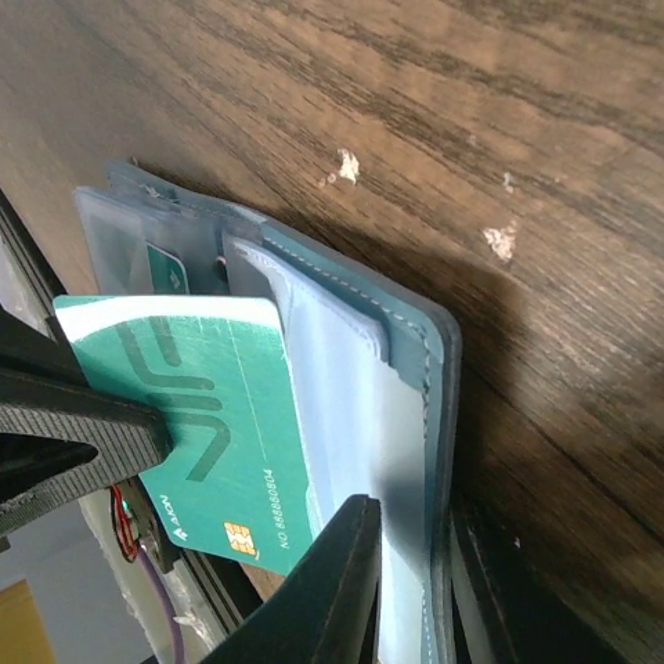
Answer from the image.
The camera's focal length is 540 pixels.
To center on the teal card at <202, 358>, the arm must translate left.
Projected onto the approach axis, the distance from the fingertips to the teal card at <202, 358> comes to 3 cm.
